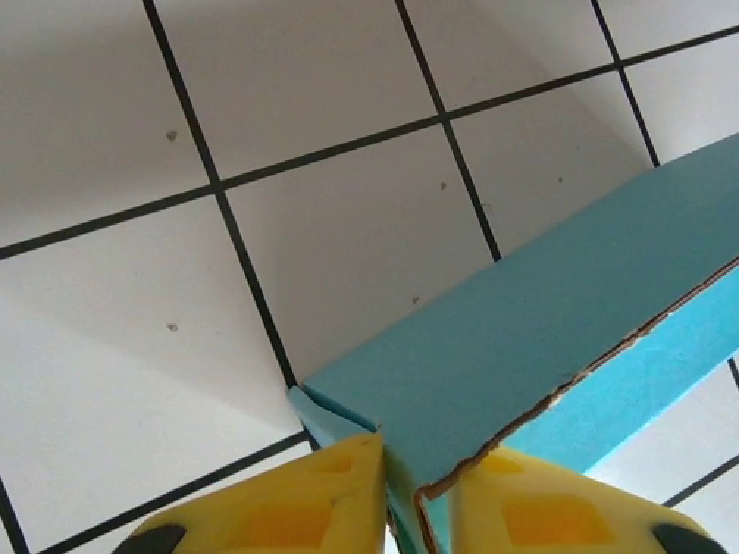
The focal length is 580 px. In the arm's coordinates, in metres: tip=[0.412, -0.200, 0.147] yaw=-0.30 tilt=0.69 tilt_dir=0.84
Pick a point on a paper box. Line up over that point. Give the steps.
Paper box: at (564, 346)
Going straight down, the gripper lands at: (415, 461)
Error right in the picture ~ 0.028 m
Error up in the picture ~ 0.019 m
Picture right, in the arm's axes = (cos(yaw), sin(yaw)) = (cos(-0.30), sin(-0.30)) = (0.955, -0.296)
Picture up, in the arm's axes = (-sin(yaw), cos(yaw)) = (0.296, 0.955)
Move = error right * picture right + error up * picture up = 0.028 * (0.955, -0.296) + 0.019 * (0.296, 0.955) = (0.032, 0.010) m
Goal = tip + move = (0.412, -0.200) + (0.032, 0.010) = (0.444, -0.190) m
Distance to move = sqrt(0.032**2 + 0.010**2) = 0.034 m
Lined up before moving (within 0.02 m)? 0.034 >= 0.02, so no
